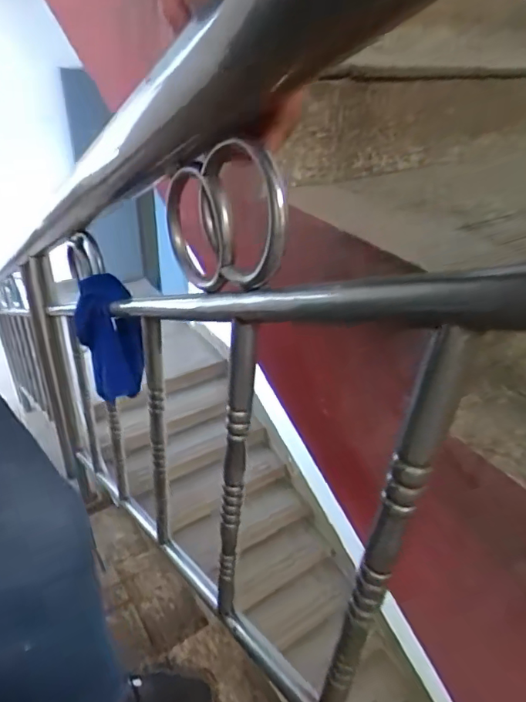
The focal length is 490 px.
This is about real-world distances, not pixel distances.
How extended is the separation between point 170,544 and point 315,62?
796 millimetres

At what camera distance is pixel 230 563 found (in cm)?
60.9

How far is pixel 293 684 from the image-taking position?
0.559 metres

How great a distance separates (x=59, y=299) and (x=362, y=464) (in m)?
0.869

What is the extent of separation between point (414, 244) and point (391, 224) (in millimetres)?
57

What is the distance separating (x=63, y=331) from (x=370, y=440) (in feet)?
2.889

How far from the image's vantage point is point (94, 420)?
1.173m

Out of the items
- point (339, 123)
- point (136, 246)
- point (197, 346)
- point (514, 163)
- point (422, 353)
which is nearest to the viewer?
point (422, 353)

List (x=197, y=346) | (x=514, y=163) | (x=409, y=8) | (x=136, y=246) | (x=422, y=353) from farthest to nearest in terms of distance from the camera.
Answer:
(x=197, y=346) > (x=514, y=163) > (x=136, y=246) > (x=422, y=353) > (x=409, y=8)

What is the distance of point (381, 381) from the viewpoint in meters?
0.555

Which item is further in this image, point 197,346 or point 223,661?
point 197,346

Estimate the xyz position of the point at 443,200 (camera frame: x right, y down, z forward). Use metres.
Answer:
(0.211, -0.176, 0.579)

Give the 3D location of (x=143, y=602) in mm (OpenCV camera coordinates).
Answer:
(-262, 550, 1076)

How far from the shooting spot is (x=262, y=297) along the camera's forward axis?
379 mm

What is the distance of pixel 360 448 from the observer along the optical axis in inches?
24.59

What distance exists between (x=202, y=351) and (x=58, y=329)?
102.4 cm

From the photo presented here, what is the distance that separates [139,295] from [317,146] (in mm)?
328

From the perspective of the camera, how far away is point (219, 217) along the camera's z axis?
15.59 inches

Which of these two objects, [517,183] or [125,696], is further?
[517,183]

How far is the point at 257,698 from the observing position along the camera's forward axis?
31.53 inches

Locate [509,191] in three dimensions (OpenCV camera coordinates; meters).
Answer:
(0.393, -0.254, 0.785)

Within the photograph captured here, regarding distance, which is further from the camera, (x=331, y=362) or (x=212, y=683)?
(x=212, y=683)

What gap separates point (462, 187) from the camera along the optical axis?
55.3 centimetres
